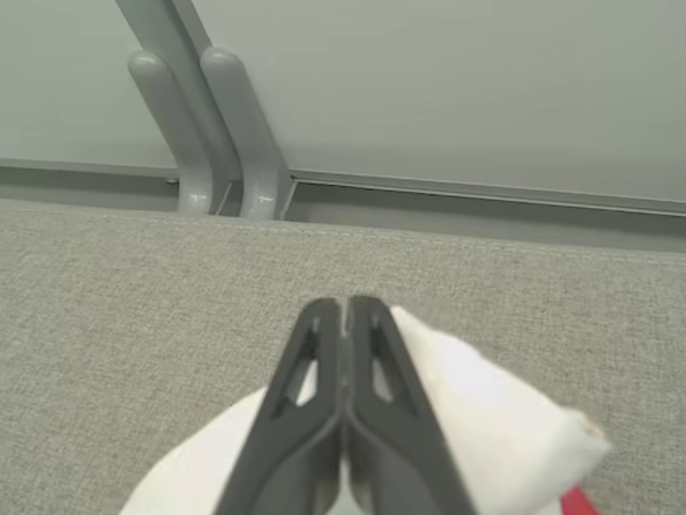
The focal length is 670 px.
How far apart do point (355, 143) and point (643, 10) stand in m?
0.248

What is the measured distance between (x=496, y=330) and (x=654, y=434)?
0.191ft

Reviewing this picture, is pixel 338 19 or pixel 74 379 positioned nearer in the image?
pixel 74 379

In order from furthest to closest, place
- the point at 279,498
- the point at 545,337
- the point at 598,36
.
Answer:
the point at 598,36
the point at 545,337
the point at 279,498

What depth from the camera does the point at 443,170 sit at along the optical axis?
1.912 feet

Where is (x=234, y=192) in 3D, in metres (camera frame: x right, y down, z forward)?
(-0.109, -0.064, 0.666)

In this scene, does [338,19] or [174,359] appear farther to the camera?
[338,19]

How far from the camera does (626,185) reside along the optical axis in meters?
0.536

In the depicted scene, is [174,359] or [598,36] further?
[598,36]

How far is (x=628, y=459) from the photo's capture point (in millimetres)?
201

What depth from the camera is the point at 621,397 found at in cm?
21.4

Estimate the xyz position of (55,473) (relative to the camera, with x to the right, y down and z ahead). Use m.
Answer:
(-0.095, 0.072, 0.216)

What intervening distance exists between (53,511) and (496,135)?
1.391ft

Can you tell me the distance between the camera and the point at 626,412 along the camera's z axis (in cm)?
21.0

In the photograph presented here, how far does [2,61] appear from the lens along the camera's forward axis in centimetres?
60.4

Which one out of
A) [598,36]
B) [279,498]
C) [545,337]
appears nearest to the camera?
[279,498]

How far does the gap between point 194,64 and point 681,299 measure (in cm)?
44.1

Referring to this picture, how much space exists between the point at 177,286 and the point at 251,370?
0.053m

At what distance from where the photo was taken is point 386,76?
514 millimetres

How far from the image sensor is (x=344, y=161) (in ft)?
1.988

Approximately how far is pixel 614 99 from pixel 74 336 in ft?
1.287

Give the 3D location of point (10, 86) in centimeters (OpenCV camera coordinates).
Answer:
(-32.1, -16.5, 63.2)

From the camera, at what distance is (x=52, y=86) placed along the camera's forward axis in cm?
61.5
